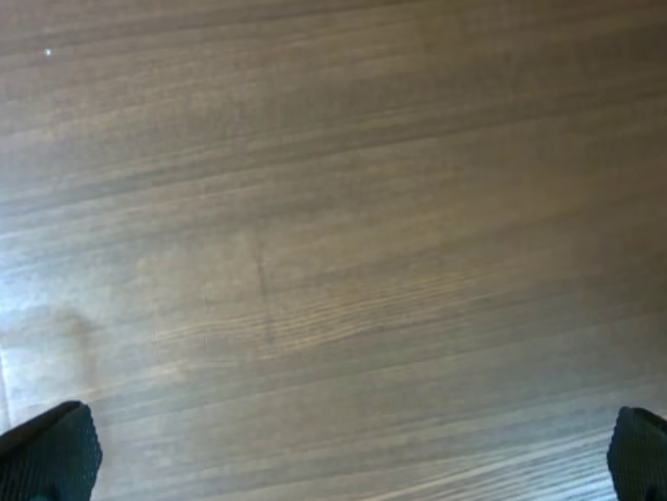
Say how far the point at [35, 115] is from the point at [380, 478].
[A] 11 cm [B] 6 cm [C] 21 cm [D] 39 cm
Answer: D
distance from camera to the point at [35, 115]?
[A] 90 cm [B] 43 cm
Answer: B
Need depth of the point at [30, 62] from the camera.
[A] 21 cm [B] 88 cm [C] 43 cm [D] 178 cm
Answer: C
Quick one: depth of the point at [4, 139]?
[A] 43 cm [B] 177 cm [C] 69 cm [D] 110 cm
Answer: A
